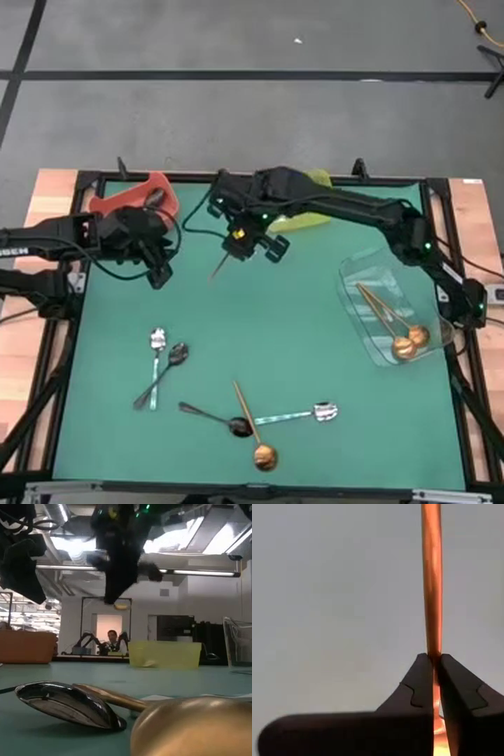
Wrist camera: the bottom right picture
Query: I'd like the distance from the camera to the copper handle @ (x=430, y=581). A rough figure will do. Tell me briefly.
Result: In this image, the depth of the copper handle @ (x=430, y=581) is roughly 9 cm.
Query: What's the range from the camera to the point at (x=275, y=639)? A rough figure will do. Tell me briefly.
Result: Relative to the camera, the point at (x=275, y=639) sits at a depth of 22 cm.
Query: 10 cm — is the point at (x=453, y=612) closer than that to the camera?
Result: No.
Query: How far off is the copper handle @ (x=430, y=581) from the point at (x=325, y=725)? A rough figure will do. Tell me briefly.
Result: The estimated distance from the copper handle @ (x=430, y=581) to the point at (x=325, y=725) is 7 cm.
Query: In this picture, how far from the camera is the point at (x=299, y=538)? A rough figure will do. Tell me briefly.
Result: The range from the camera to the point at (x=299, y=538) is 21 cm.
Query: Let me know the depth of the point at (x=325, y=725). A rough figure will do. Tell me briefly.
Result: The distance from the camera to the point at (x=325, y=725) is 4 cm.
